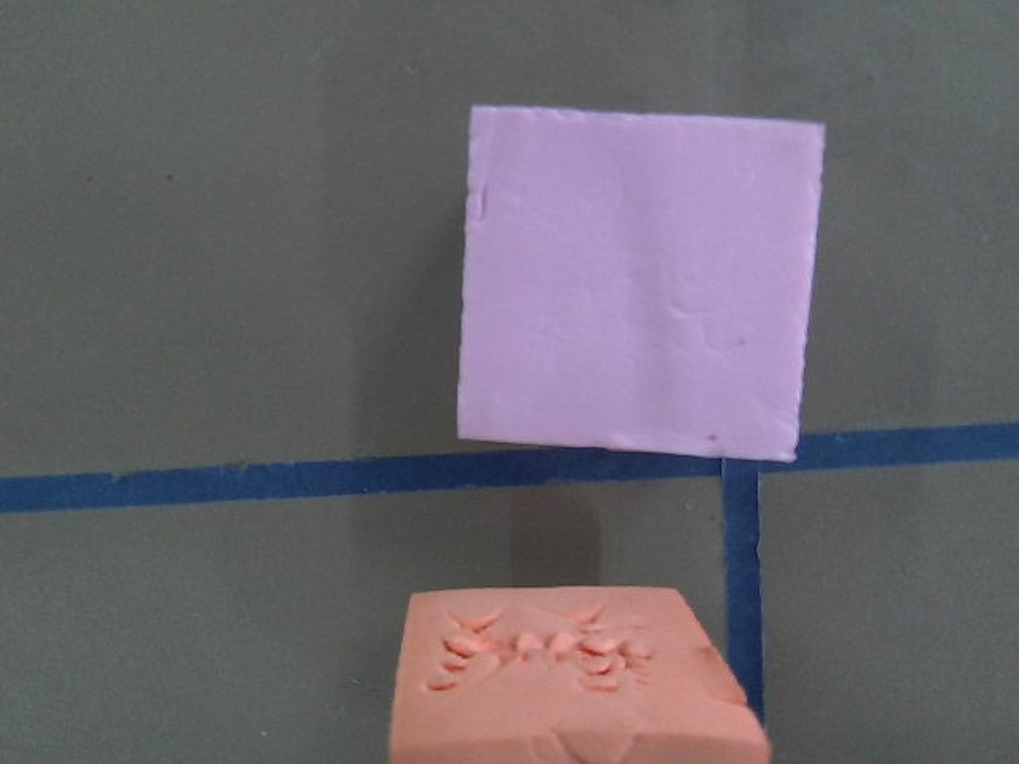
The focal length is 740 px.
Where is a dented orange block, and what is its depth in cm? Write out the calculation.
Location: (570, 675)
Opposite edges: (397, 675), (731, 675)
Size in pixels = 731 - 397 = 334 px
True size ≈ 5.9 cm
Distance from the camera = focal length × true size / size in pixels = 740 × 5.9 / 334 = 13.1 cm
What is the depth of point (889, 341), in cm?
19.0
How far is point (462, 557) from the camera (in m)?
0.199
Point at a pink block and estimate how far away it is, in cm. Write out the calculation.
Location: (639, 261)
Opposite edges: (465, 272), (809, 292)
Size in pixels = √((809 - 465)² + (292 - 272)²) = 345 px
True size ≈ 6.1 cm
Distance from the camera = focal length × true size / size in pixels = 740 × 6.1 / 345 = 13.1 cm
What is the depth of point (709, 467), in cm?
19.5
